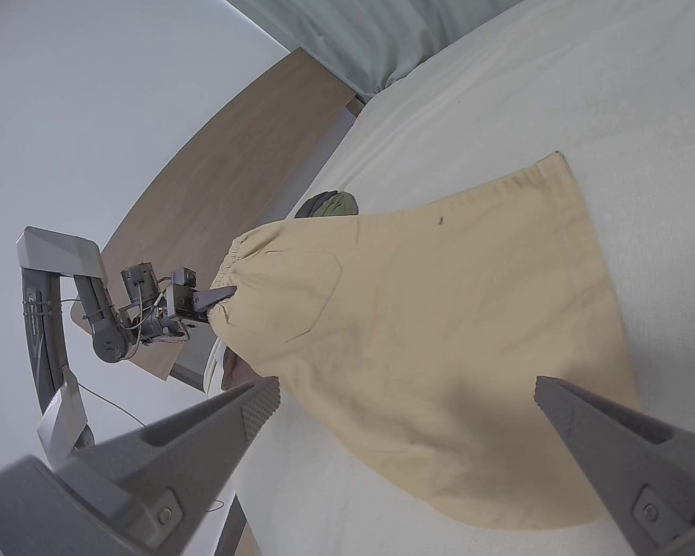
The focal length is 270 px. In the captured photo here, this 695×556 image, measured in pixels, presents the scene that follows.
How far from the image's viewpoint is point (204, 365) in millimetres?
943

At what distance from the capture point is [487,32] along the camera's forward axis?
561 mm

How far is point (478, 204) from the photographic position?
0.790 ft

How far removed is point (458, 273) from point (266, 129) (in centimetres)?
111.0

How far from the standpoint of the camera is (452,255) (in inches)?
9.50

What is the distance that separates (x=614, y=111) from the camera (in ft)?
0.47

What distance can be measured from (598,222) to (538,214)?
5.2cm

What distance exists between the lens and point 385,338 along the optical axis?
25.8cm

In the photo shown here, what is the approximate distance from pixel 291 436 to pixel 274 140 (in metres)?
1.08

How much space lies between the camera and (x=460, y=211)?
25.6 centimetres

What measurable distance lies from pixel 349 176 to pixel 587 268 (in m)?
0.61

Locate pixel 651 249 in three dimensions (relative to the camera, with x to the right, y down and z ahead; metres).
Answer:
(0.175, -0.011, 0.098)

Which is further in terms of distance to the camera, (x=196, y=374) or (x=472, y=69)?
(x=196, y=374)

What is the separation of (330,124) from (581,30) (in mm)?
1108

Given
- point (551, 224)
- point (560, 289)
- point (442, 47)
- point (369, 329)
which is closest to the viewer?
point (560, 289)

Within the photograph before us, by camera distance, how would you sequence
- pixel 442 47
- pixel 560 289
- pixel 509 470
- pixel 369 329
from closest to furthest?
1. pixel 509 470
2. pixel 560 289
3. pixel 369 329
4. pixel 442 47

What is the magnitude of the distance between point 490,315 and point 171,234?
1.01 meters

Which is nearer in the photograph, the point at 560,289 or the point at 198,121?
the point at 560,289

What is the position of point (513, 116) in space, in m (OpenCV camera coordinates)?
(0.205, -0.203, 0.267)

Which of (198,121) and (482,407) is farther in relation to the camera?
(198,121)

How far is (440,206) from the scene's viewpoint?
28.2 cm

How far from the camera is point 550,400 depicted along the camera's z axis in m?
0.07

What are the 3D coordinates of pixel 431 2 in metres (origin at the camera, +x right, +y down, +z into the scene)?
(0.272, -1.061, 0.707)
